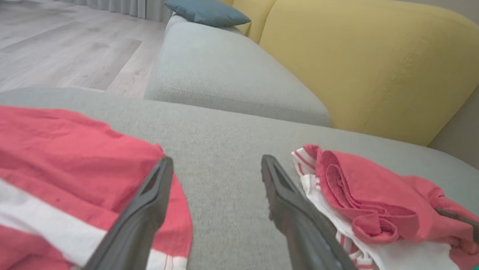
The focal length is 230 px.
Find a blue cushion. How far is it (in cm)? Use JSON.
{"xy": [208, 12], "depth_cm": 149.3}
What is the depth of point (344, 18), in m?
0.759
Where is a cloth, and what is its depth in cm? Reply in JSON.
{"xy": [34, 174], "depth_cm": 16.7}
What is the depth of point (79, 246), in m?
0.150
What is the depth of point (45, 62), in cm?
129.1
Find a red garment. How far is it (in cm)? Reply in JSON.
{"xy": [388, 201], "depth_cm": 21.0}
